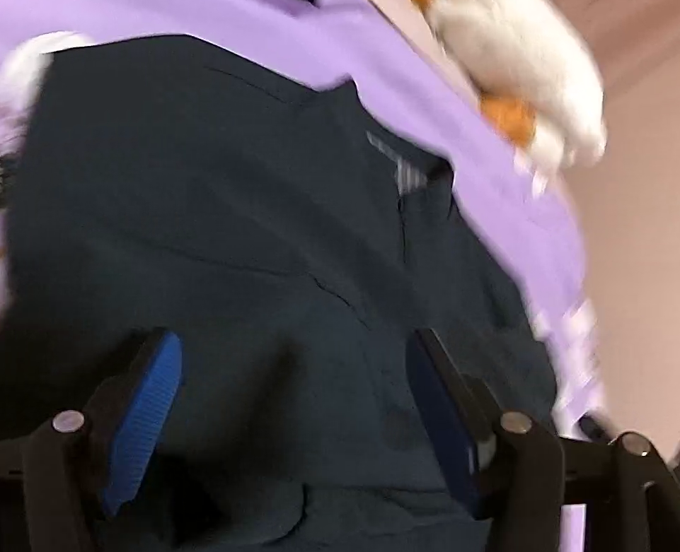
Say the depth of the dark jacket at (228, 216).
around 8.6 inches

Compute the depth of point (144, 30) in camera coordinates.
around 9.7 inches

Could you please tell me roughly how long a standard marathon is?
A standard marathon is about 42.2 kilometres, or 26.2 miles, long.

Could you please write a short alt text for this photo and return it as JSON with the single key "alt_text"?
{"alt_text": "A dark garment spread out on a purple surface, with blue-padded gripper fingers in the foreground"}

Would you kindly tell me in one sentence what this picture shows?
The picture shows a dark garment laid out on purple fabric, with a white and orange plush-looking item near the top right and a gripper with blue pads at the bottom.

